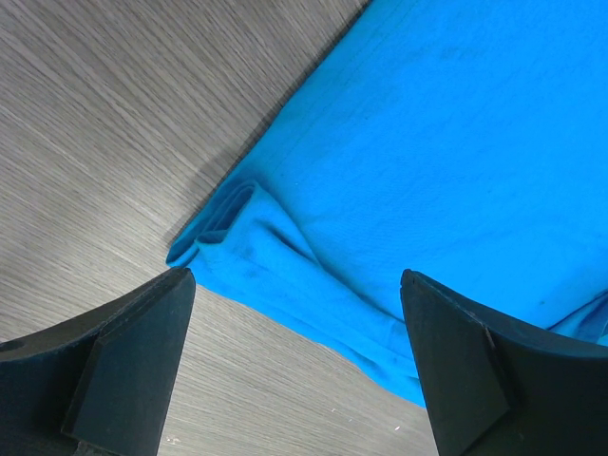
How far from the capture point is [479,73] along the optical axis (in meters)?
0.230

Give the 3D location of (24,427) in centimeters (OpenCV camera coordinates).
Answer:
(-4.6, 3.3, 6.1)

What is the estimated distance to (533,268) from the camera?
1.166 ft

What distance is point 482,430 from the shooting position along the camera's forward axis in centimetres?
8.3

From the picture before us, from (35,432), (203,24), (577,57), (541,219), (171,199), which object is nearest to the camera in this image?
(35,432)

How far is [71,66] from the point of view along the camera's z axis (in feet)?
0.527

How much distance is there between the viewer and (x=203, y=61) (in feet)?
0.581

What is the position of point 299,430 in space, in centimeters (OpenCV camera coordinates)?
(-0.5, 19.6, 36.1)

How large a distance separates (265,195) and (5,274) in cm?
14.3

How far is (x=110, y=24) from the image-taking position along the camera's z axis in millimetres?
158

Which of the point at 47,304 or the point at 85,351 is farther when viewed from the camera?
the point at 47,304

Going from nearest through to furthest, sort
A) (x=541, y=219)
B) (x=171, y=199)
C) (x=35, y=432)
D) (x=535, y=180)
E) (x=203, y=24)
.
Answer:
(x=35, y=432) < (x=203, y=24) < (x=171, y=199) < (x=535, y=180) < (x=541, y=219)

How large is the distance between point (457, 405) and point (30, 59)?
20.3 cm

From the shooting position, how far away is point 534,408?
0.065 metres

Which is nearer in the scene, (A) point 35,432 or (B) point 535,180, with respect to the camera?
(A) point 35,432

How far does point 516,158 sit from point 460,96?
8.0 cm

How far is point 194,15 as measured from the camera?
0.167 m

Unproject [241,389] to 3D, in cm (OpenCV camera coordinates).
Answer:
(-5.2, 13.0, 30.3)

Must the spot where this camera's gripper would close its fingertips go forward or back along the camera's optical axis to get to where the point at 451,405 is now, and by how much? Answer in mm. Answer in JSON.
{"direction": "back", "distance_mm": 50}

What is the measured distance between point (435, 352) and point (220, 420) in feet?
0.861

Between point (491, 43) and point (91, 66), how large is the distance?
219 millimetres

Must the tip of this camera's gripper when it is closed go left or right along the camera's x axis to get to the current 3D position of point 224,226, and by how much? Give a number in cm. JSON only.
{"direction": "left", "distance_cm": 4.2}

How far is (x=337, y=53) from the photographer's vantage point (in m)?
0.195

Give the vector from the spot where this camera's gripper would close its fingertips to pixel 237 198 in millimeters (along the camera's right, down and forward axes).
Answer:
(-34, -36, 59)

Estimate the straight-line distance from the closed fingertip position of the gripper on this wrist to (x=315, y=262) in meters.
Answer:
0.106

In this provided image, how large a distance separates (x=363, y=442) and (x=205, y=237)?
33.8cm

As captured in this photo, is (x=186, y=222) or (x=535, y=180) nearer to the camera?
(x=186, y=222)
